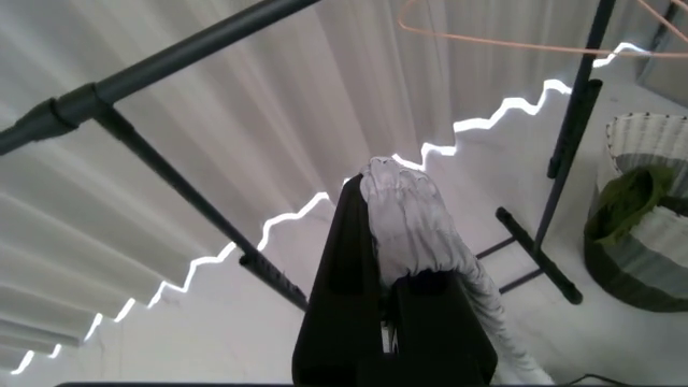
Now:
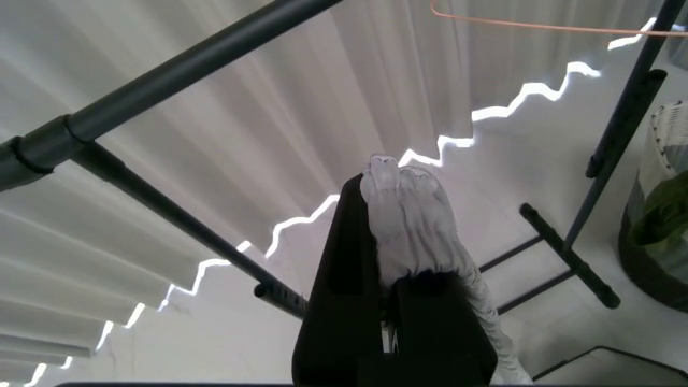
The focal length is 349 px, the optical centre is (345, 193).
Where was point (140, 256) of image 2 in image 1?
[134, 246]
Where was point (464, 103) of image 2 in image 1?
[446, 114]
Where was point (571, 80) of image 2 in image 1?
[548, 96]
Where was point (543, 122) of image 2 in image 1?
[521, 133]
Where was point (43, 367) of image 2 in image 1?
[31, 354]
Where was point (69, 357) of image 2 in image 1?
[58, 346]
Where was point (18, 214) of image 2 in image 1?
[22, 198]
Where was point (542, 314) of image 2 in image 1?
[512, 310]
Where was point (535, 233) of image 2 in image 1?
[509, 235]
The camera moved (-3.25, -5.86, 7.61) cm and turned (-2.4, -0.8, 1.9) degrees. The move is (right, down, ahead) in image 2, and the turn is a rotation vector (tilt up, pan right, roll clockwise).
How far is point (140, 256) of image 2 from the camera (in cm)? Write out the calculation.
In image 1: (134, 246)
Lens distortion: small
Corrected for the turn = (134, 246) rotated by (2.4, 0.8, -1.9) degrees = (143, 238)
Parallax in y = 238 − 256 = -18 px
Pixels from centre = 238 − 193 = 45 px
Depth = (focal length × move down − pixels from centre × move ahead) ÷ parallax = (349 × (-5.86) − 45 × 7.61) ÷ (-18) = (-2045.14 − 342.45) ÷ (-18) = -2387.59 ÷ (-18) = 132.6 cm
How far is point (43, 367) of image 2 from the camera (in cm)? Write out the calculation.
In image 1: (31, 354)
Lens distortion: too large to triangulate
Estimated depth ≈ 152.9 cm
